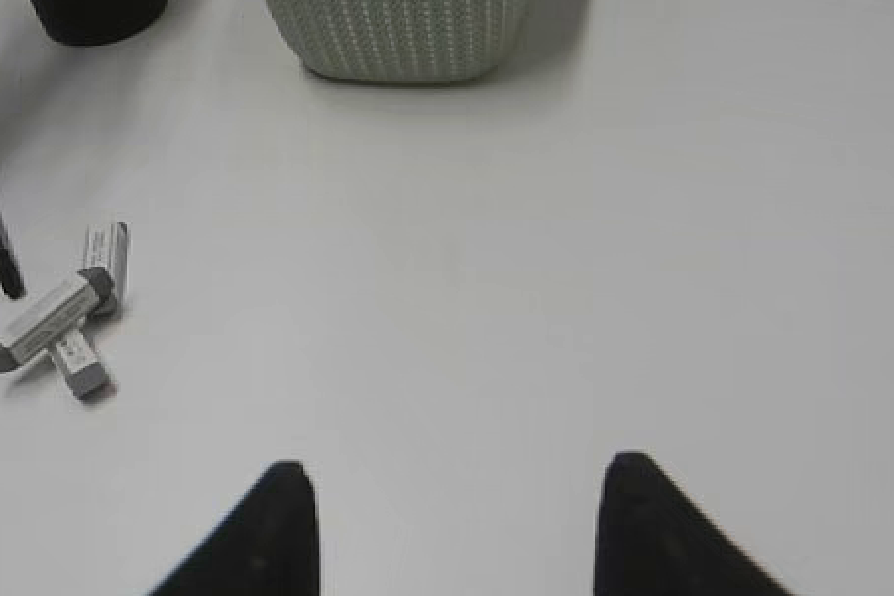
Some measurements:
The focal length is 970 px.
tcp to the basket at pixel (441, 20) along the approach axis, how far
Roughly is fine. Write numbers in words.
Forty-one centimetres.
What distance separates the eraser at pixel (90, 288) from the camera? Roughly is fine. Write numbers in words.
Forty-three centimetres.
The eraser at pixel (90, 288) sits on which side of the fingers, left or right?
Left.
